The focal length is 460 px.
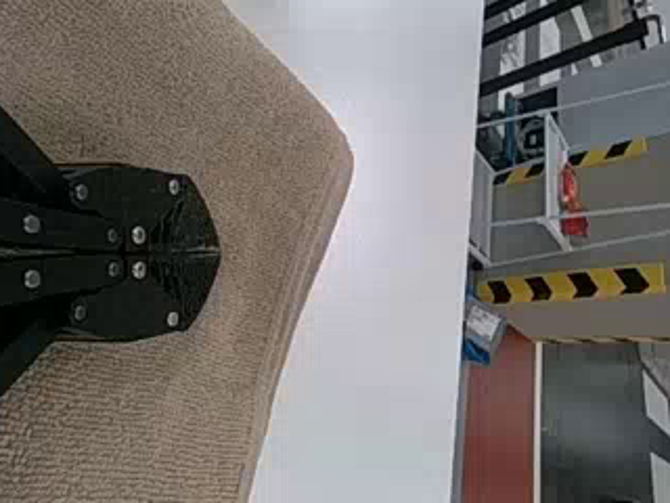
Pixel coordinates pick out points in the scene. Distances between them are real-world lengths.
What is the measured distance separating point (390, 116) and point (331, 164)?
131mm

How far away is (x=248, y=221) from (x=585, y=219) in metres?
1.867

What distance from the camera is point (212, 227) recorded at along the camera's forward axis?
0.664 ft

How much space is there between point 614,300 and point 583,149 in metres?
0.746

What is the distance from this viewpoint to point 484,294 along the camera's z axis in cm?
218.1

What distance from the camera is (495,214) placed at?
90.06 inches

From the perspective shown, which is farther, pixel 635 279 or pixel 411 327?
pixel 635 279

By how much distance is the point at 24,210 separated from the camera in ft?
0.422

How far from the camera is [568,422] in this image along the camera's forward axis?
3074mm

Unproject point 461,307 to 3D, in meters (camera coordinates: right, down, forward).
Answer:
(0.114, 0.050, 0.400)

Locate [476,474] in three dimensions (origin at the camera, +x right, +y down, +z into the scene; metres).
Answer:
(0.656, 1.035, 2.054)

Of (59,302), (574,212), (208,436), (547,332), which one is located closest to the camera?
(59,302)

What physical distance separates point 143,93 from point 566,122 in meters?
2.453

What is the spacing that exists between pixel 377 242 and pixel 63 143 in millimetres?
206

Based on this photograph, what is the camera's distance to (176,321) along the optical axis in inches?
7.23

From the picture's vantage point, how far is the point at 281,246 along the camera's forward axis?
9.54 inches

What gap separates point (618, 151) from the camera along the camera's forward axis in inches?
77.91

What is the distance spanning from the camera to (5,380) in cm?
13.2

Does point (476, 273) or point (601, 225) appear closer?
point (601, 225)

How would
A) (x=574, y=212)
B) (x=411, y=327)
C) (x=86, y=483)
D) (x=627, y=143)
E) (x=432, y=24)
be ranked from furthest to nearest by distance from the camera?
(x=627, y=143) > (x=574, y=212) > (x=432, y=24) > (x=411, y=327) > (x=86, y=483)

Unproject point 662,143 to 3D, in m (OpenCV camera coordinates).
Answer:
(1.433, -0.472, 1.863)

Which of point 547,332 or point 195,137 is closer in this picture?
point 195,137

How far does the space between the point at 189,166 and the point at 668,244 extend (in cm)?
201.4
